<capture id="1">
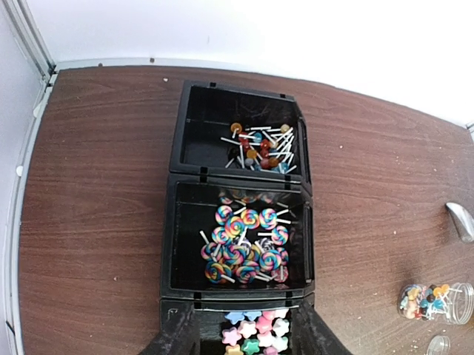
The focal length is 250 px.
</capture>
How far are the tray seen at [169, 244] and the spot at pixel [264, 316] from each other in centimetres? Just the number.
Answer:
15.4
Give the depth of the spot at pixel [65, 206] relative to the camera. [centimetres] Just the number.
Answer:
27.2
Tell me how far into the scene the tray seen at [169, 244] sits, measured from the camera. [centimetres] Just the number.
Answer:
21.7
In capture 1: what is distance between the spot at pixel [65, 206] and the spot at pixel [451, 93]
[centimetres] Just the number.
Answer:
83.8
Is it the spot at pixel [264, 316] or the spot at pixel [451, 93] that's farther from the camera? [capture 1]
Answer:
spot at pixel [451, 93]
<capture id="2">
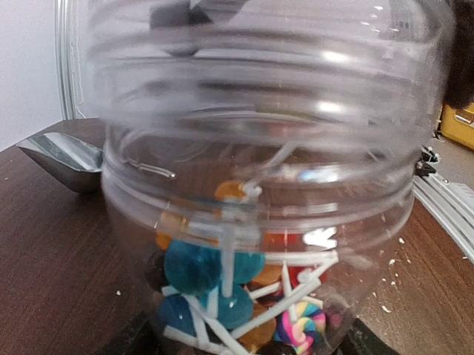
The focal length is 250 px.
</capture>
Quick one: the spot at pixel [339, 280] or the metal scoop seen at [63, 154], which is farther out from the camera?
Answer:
metal scoop seen at [63, 154]
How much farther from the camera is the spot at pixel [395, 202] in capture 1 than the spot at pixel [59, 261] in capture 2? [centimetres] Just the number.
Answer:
25.4
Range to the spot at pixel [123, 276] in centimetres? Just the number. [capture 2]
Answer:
13.9
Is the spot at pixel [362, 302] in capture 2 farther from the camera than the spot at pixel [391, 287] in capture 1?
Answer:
no
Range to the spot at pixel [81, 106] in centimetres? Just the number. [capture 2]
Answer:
58.8
